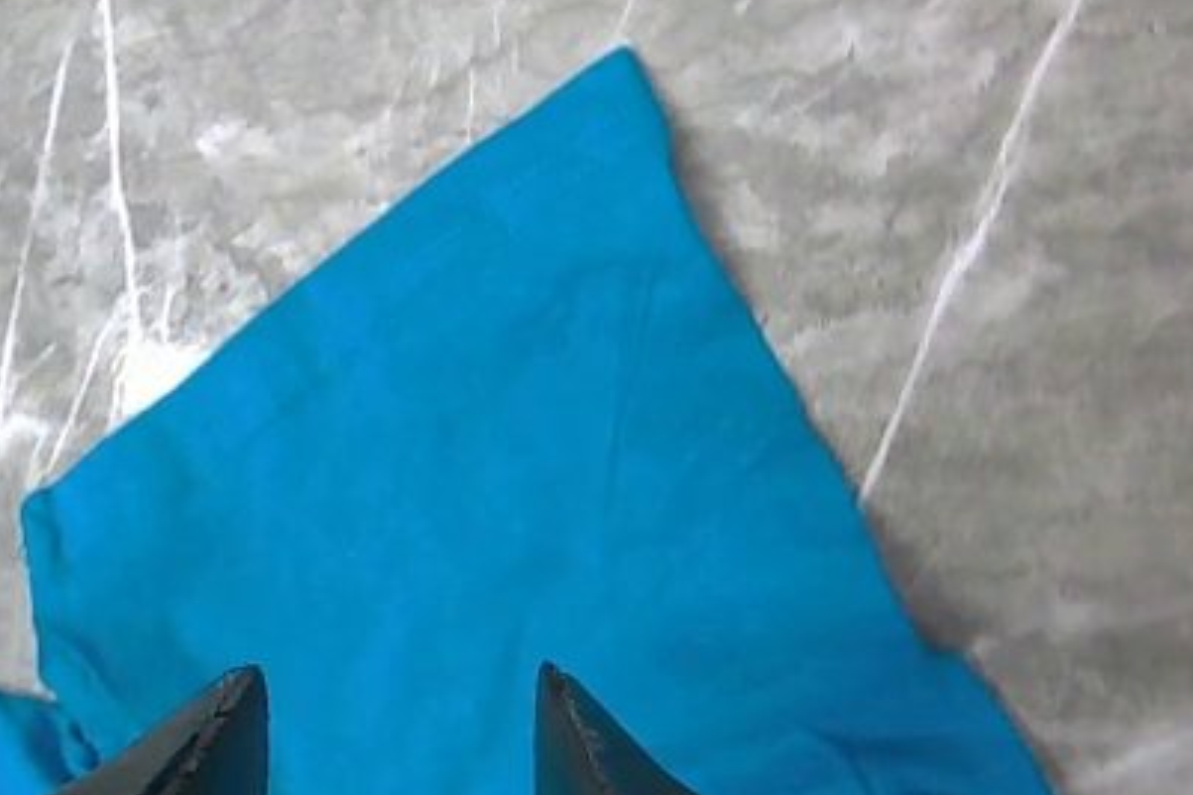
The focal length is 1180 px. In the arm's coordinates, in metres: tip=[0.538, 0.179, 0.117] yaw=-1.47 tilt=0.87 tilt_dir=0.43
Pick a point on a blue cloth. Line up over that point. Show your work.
Blue cloth: at (510, 445)
Where the gripper would land: (586, 609)
Offset right in the picture ≈ -0.017 m
Offset up in the picture ≈ 0.033 m
Picture right, in the arm's axes = (cos(yaw), sin(yaw)) = (cos(-1.47), sin(-1.47)) = (0.101, -0.995)
Picture up, in the arm's axes = (-sin(yaw), cos(yaw)) = (0.995, 0.101)
Move = offset right * picture right + offset up * picture up = -0.017 * (0.101, -0.995) + 0.033 * (0.995, 0.101) = (0.031, 0.020) m
New position = tip + move = (0.538, 0.179) + (0.031, 0.020) = (0.569, 0.199) m
Distance to move = sqrt(0.031^2 + 0.020^2) = 0.037 m
Already lined up (within 0.02 m)? 0.037 >= 0.02, so no
